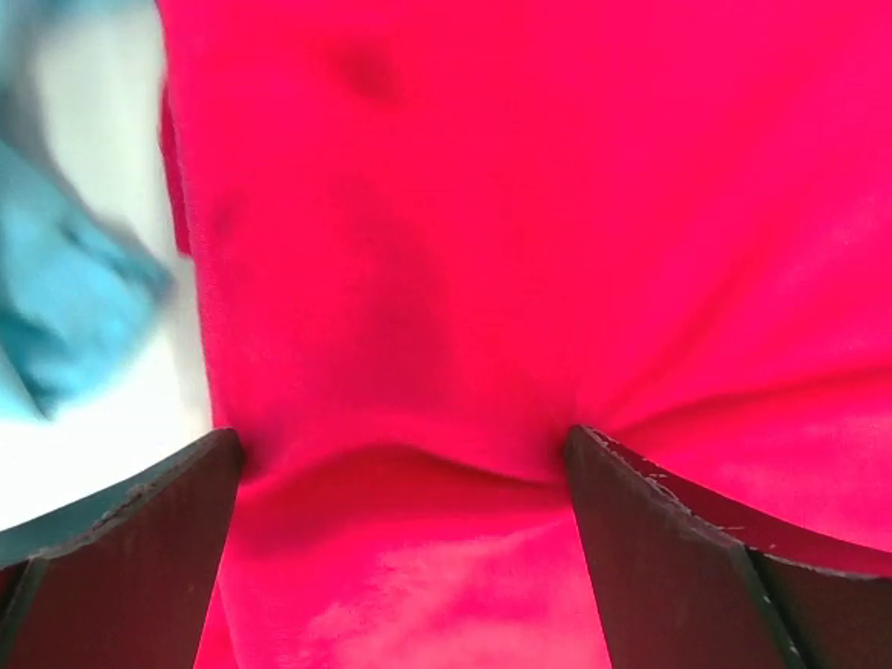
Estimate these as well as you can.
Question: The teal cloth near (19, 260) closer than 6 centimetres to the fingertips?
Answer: no

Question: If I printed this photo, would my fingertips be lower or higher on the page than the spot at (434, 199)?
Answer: lower

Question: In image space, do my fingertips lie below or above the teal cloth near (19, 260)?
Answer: below

